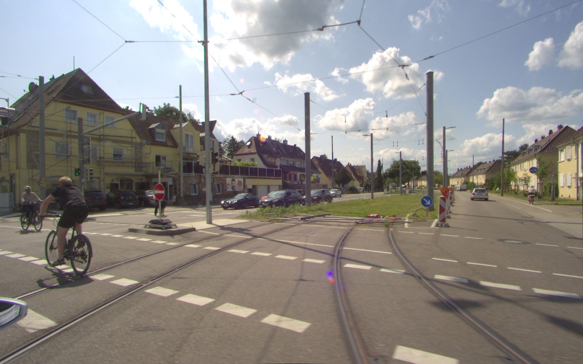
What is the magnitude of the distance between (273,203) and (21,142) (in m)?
20.5

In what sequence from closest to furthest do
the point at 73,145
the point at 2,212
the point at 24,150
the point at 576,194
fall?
the point at 2,212, the point at 24,150, the point at 73,145, the point at 576,194

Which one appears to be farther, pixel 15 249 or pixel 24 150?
pixel 24 150

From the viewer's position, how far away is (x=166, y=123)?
3646cm

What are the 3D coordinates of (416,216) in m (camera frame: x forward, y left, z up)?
(15.81, -6.61, -1.49)

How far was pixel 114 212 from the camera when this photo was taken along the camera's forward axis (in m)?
21.5

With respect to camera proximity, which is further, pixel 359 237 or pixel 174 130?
pixel 174 130

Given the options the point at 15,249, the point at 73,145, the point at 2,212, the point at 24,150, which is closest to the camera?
the point at 15,249

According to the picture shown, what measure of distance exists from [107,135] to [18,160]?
683 centimetres

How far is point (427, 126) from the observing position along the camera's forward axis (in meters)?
19.1

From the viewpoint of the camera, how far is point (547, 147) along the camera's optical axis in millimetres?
45515

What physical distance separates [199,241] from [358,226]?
684cm

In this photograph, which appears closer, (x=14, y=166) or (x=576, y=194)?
(x=14, y=166)

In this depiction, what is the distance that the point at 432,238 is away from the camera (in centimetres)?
952

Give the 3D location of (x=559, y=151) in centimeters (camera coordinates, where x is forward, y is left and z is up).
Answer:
(3665, -3294, 429)

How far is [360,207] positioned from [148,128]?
973 inches

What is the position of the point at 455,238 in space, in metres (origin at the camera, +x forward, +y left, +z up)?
(9.57, -5.26, -1.57)

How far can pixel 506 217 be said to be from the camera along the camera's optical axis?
17.0 meters

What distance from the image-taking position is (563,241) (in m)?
9.45

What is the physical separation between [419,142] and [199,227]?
33.5 metres

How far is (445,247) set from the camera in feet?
26.3

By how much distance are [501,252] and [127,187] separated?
31.8 m

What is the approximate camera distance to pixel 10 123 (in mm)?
27864
